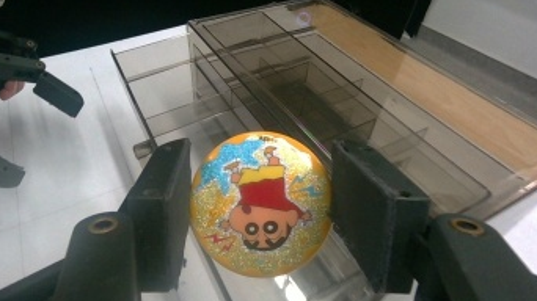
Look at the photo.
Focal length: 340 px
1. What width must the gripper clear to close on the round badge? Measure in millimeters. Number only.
36
